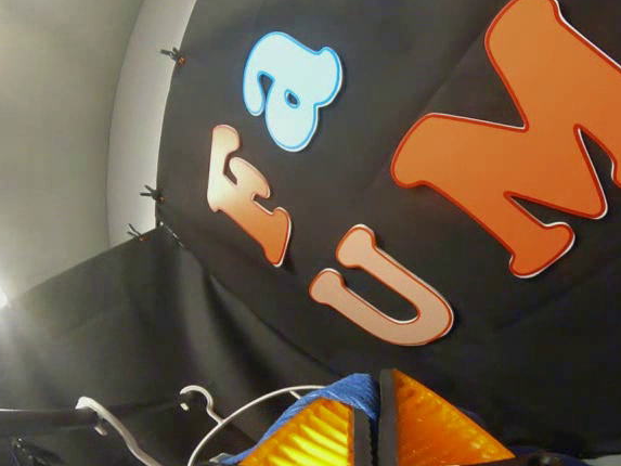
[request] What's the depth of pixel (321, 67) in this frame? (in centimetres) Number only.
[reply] 54.5
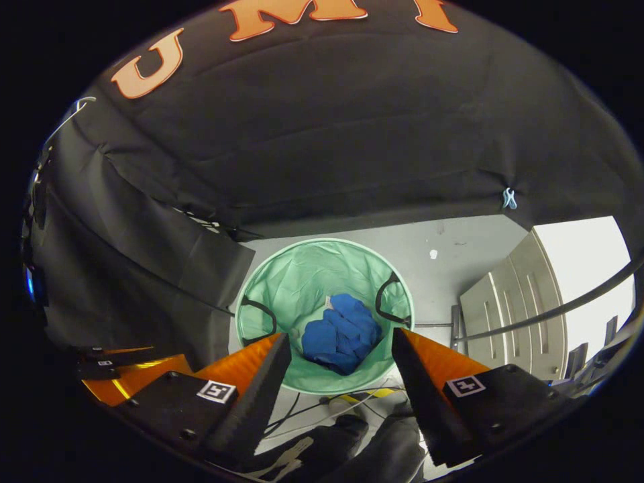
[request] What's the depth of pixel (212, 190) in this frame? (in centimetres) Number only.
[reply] 83.2
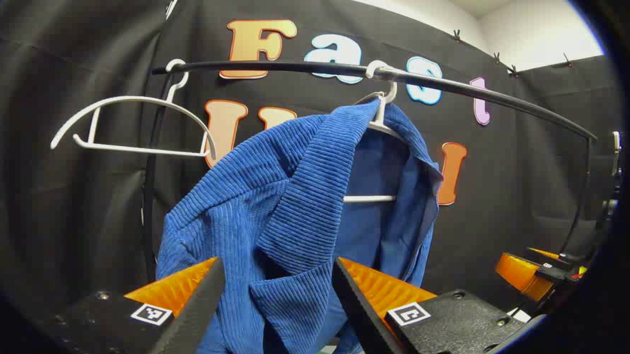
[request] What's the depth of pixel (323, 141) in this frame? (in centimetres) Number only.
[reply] 17.9
